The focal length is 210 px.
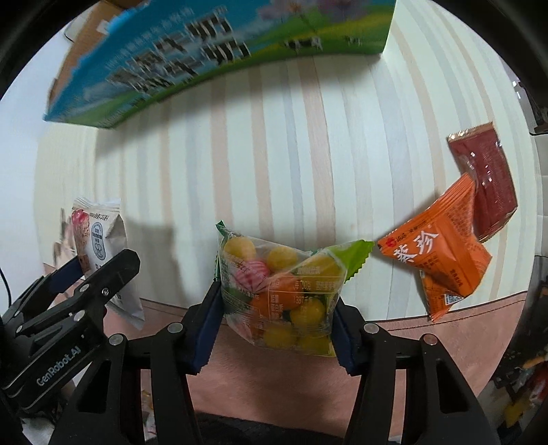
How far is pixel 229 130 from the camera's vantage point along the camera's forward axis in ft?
0.445

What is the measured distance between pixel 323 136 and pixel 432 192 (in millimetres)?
79

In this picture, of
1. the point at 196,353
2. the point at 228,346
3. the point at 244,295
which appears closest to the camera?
the point at 196,353

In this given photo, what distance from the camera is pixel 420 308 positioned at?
118 mm

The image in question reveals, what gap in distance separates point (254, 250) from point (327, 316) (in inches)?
1.78

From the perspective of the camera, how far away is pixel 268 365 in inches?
6.26

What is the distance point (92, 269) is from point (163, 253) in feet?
0.220

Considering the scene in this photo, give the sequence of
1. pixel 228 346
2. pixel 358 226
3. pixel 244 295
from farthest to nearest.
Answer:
1. pixel 228 346
2. pixel 358 226
3. pixel 244 295

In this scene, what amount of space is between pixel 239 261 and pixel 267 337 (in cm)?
4.0

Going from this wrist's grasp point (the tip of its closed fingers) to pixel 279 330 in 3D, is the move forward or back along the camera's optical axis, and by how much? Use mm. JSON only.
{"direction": "back", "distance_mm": 36}

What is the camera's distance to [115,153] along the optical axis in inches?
6.86

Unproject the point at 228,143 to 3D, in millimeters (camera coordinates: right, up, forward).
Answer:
(-30, 61, 137)

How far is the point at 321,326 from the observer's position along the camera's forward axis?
0.089 metres

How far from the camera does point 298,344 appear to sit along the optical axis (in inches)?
3.66

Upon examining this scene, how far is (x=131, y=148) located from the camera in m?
0.165

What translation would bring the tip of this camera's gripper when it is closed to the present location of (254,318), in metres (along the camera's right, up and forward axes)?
(-0.009, -0.006, -0.034)

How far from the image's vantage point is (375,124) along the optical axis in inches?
4.31

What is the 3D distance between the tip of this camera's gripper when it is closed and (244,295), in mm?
38

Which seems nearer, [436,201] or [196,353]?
[196,353]

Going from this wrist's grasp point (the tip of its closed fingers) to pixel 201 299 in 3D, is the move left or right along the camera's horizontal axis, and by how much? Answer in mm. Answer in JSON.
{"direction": "left", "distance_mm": 59}

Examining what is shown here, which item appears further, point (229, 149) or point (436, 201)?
point (229, 149)

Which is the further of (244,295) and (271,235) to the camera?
(271,235)

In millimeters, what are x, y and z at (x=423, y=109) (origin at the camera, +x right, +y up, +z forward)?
(102, 82, 97)

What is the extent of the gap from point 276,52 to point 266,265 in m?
0.147

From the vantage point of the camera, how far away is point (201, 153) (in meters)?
0.144

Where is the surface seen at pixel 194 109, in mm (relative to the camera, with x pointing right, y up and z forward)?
(-62, 97, 141)

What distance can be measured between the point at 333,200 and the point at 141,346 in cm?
12.5
